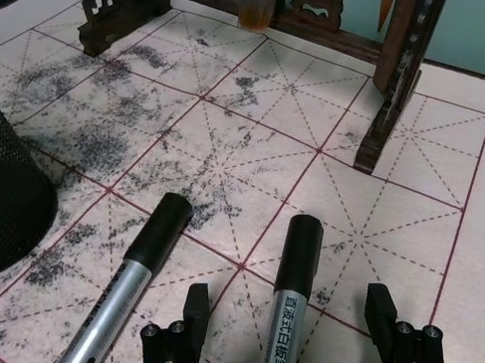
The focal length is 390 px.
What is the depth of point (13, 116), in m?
0.29
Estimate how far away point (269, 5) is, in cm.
24.6
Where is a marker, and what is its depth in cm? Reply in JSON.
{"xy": [146, 256], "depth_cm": 20.3}
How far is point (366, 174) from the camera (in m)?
0.26
